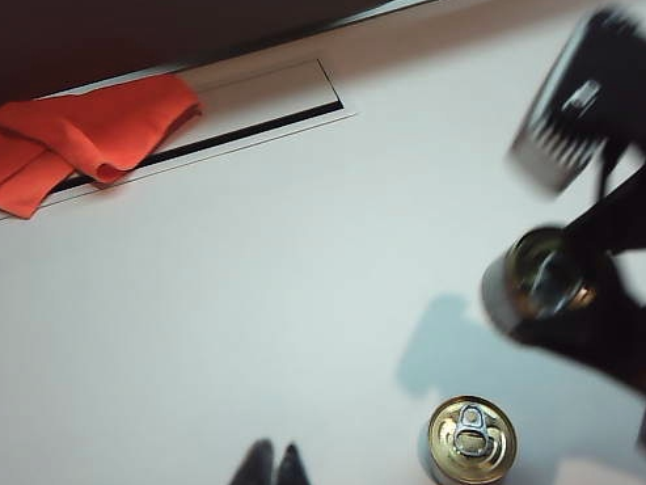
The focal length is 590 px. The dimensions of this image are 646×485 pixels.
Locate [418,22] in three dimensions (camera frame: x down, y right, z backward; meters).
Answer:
(-0.264, 0.115, -0.709)

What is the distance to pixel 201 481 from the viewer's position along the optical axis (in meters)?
0.413

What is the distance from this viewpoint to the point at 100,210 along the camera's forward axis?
0.578 meters

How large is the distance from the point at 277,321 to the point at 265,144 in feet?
0.686

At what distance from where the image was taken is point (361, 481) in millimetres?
400

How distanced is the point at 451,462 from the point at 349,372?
12.5cm

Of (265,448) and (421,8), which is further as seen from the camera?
(421,8)

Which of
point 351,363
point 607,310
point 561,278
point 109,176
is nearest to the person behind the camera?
point 607,310

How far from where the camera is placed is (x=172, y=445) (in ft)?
1.413

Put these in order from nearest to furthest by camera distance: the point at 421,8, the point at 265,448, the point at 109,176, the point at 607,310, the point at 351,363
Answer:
the point at 607,310, the point at 265,448, the point at 351,363, the point at 109,176, the point at 421,8

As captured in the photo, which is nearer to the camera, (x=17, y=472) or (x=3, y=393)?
(x=17, y=472)

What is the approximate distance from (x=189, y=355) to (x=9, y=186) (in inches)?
11.24

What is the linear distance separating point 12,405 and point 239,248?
212mm

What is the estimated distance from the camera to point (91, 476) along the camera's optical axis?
424mm

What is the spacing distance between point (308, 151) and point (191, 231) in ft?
0.464

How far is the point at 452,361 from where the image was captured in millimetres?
443

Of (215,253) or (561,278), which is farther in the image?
(215,253)

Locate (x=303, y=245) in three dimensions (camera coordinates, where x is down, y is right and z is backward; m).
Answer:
(0.003, -0.017, -0.524)

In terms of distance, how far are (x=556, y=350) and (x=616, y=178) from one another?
1.029 ft

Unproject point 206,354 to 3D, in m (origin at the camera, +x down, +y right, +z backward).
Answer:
(0.088, -0.091, -0.471)

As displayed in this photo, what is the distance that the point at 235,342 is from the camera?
0.474 m

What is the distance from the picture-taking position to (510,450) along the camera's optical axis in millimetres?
333

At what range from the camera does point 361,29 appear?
28.03 inches
